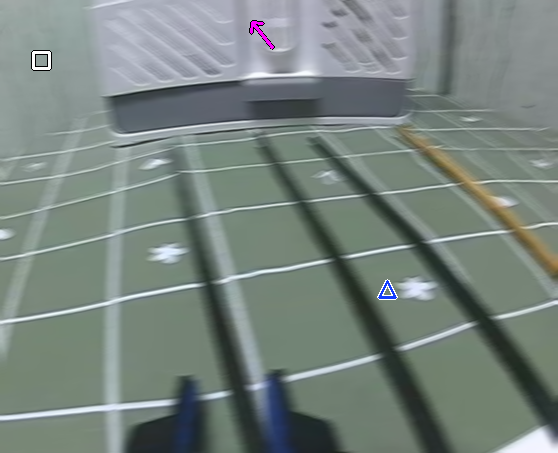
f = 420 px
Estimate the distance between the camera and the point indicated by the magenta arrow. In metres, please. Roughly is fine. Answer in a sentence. The point indicated by the magenta arrow is at a depth of 0.27m.
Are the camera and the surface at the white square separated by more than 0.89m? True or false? False.
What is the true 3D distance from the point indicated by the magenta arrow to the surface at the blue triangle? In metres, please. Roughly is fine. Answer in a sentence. In the real scene, the point indicated by the magenta arrow and the surface at the blue triangle are separated by 0.21m, point to point.
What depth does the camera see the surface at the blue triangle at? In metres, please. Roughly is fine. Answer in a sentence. The depth at the surface at the blue triangle is 0.16m.
